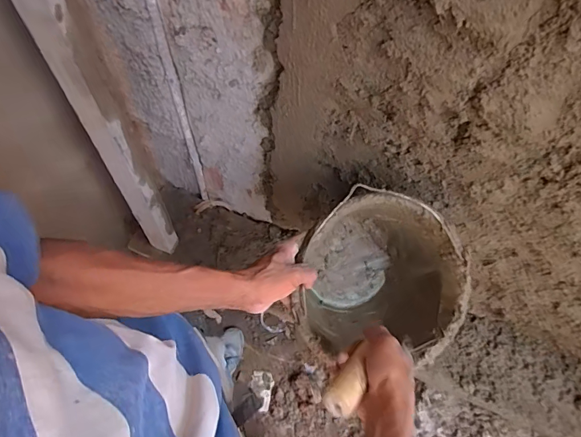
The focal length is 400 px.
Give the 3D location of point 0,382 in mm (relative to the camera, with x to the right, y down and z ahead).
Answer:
(-160, 90, 212)

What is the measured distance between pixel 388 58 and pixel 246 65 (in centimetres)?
20.7

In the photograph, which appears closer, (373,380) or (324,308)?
(373,380)

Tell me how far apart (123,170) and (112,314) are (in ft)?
1.075

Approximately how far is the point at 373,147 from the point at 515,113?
0.189 meters

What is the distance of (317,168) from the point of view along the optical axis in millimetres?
687

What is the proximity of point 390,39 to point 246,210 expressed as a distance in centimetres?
65.4

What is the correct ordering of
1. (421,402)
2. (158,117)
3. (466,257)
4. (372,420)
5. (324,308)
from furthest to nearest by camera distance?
1. (421,402)
2. (158,117)
3. (324,308)
4. (466,257)
5. (372,420)

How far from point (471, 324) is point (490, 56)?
731 millimetres

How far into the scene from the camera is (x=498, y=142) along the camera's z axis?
1.596 ft

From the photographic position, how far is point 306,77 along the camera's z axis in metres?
0.506

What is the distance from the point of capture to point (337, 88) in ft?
1.654

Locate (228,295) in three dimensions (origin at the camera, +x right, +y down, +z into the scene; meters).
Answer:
(-0.074, 0.087, 0.461)

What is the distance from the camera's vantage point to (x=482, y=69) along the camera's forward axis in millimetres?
411

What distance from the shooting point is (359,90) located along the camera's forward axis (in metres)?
0.496

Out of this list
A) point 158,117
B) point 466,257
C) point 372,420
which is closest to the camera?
point 372,420

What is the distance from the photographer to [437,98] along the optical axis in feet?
1.500

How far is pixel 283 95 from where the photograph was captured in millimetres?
556

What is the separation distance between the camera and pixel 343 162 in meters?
0.646

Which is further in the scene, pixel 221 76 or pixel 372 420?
pixel 221 76

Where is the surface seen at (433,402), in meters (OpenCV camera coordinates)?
(0.351, 0.455, 1.051)

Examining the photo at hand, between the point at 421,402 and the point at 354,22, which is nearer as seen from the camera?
the point at 354,22

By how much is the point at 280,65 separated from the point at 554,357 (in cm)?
89.3
